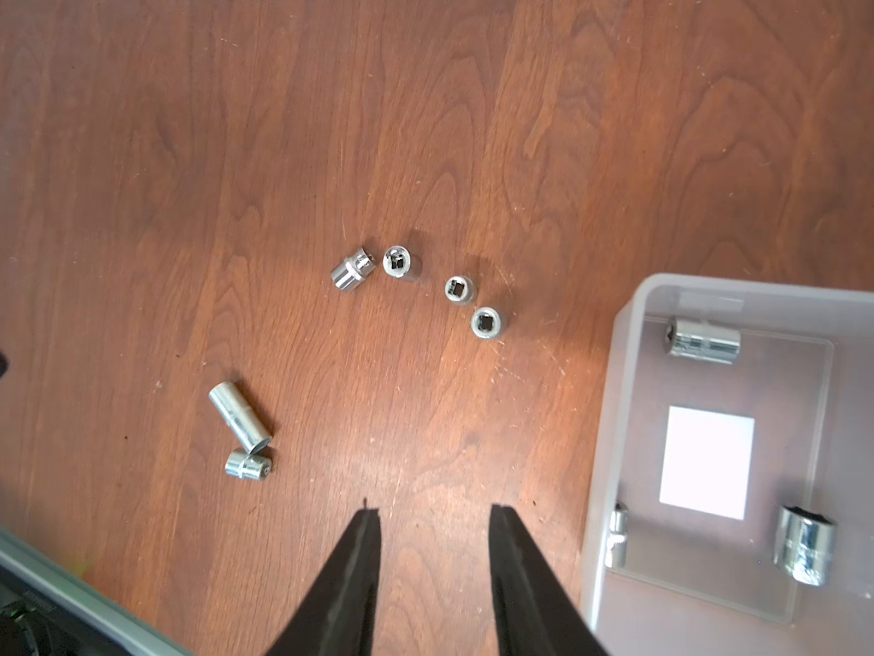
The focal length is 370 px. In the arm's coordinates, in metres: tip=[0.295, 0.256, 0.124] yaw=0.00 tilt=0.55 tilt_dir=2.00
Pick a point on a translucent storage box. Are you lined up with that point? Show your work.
Translucent storage box: pixel (835, 425)
Where the gripper would land: (490, 425)
Error right in the image ≈ 0.157 m
Error up in the image ≈ 0.011 m
Image right, in the arm's axes = (cos(yaw), sin(yaw)) = (cos(0.00), sin(0.00)) = (1.000, 0.000)
Image up, in the arm's axes = (-sin(yaw), cos(yaw)) = (0.000, 1.000)
Move = error right · image right + error up · image up = 0.157 · (1.000, 0.000) + 0.011 · (0.000, 1.000) = (0.157, 0.011) m
Target = tip + move = (0.295, 0.256) + (0.157, 0.011) = (0.452, 0.267) m
Length of the move = √(0.157² + 0.011²) = 0.157 m
Lined up (within 0.02 m)? 0.157 ≥ 0.02, so no
